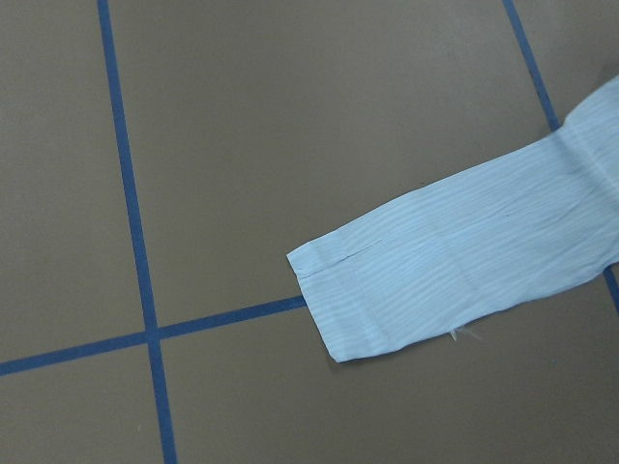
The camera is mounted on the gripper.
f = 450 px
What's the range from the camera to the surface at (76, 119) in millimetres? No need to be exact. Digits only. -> 410
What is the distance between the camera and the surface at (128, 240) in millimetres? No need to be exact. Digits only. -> 389
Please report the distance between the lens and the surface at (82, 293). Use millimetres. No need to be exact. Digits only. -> 378
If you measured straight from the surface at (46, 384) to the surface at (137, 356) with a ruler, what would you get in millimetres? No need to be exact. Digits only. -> 74
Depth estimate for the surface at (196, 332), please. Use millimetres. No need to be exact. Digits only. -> 376
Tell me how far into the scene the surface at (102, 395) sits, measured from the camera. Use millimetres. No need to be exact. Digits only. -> 362
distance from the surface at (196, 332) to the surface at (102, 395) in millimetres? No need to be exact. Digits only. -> 89
